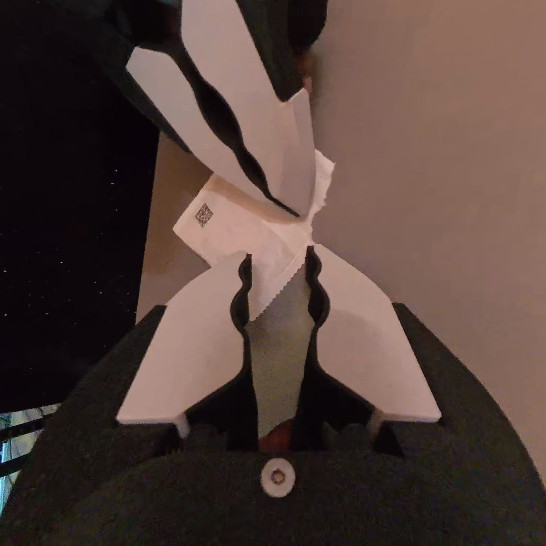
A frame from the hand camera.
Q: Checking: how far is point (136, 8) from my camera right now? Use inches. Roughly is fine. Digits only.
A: 4
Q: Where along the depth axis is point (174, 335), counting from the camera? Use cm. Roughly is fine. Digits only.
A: 8
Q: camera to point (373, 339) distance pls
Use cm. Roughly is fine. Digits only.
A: 8
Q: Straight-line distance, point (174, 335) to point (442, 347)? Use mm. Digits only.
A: 73
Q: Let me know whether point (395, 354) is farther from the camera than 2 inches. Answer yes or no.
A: yes
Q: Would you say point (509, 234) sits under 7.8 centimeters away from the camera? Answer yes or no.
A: no
